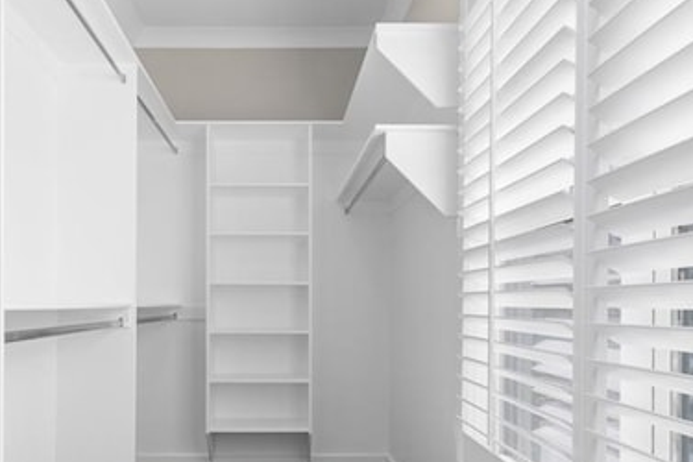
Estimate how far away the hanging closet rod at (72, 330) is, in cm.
215.6
